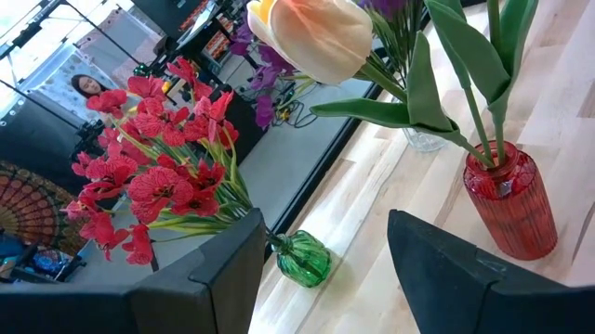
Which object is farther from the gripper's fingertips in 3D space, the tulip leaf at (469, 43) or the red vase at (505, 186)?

red vase

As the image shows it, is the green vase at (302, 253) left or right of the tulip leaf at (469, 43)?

left

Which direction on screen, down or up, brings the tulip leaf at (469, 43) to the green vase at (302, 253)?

down

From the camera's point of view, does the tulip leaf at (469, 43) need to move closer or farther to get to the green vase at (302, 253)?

farther

